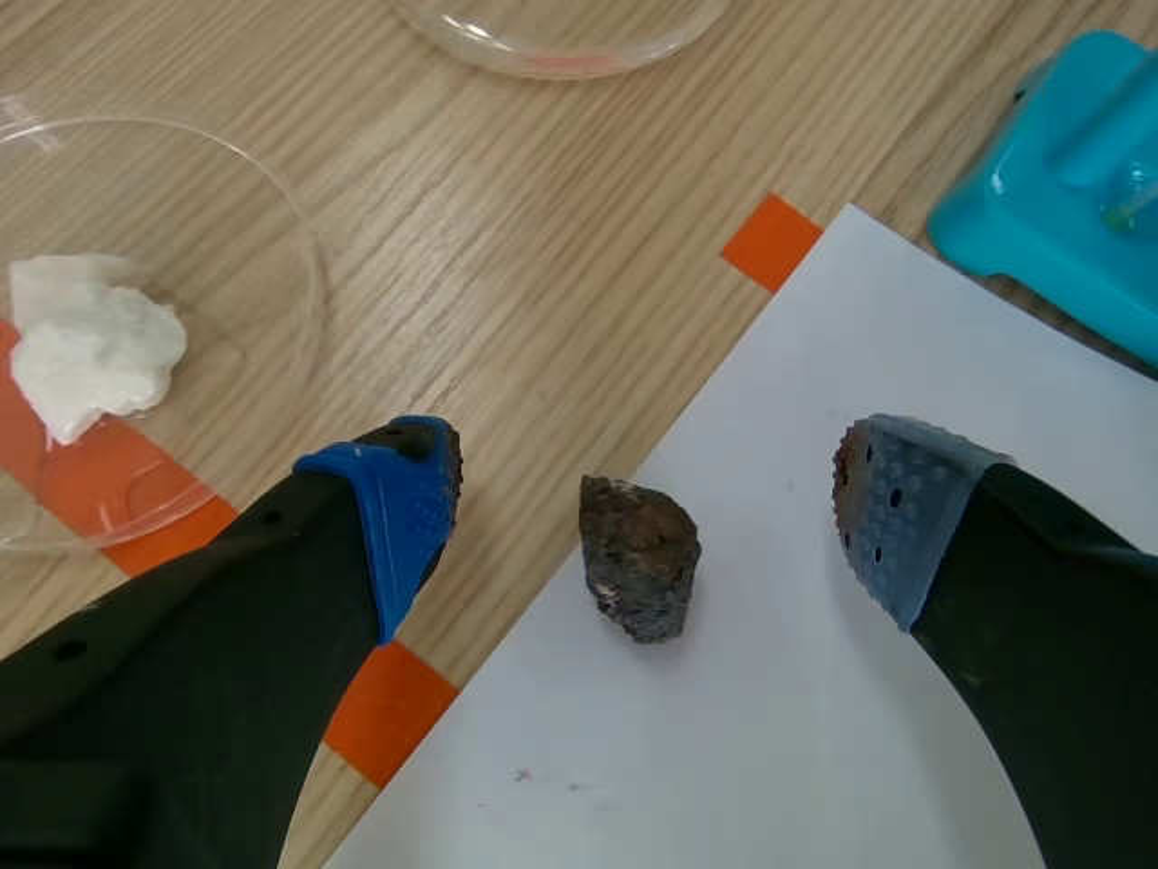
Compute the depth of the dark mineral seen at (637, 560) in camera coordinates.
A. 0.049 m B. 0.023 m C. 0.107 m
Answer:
C
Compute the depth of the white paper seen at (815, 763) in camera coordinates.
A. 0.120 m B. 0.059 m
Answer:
A
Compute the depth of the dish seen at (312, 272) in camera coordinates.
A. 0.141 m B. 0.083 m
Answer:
A
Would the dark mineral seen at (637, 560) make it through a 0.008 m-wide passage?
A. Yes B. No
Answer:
B
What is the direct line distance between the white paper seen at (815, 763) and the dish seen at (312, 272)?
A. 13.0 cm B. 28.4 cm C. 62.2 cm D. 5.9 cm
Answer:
A
